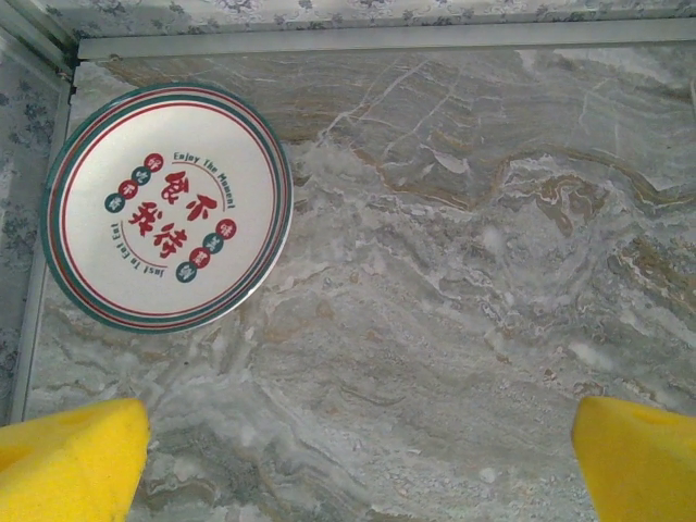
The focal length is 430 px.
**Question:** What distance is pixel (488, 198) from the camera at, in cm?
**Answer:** 33.7

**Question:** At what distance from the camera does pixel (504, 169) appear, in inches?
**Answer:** 13.4

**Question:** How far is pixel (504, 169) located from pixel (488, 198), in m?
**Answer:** 0.028

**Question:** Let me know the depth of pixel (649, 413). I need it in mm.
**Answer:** 80

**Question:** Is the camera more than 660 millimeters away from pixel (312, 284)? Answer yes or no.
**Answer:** No

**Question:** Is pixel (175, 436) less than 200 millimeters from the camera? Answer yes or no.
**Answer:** No

